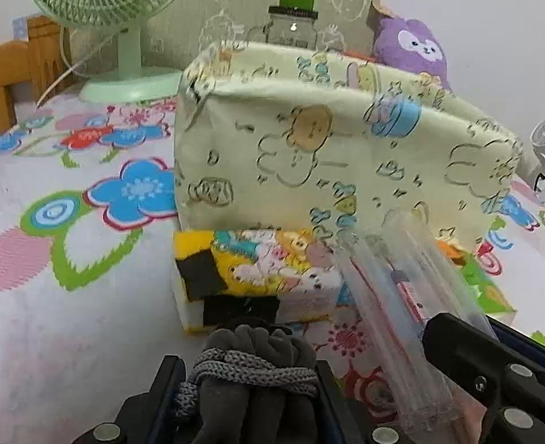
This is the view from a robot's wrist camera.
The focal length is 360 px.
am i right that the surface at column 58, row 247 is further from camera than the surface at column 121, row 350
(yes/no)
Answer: yes
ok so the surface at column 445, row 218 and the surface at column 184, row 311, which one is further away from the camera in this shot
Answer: the surface at column 445, row 218
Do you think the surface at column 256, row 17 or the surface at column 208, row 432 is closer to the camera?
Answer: the surface at column 208, row 432
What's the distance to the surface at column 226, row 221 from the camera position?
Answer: roughly 189 millimetres
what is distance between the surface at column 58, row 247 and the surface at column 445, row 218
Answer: roughly 236 millimetres
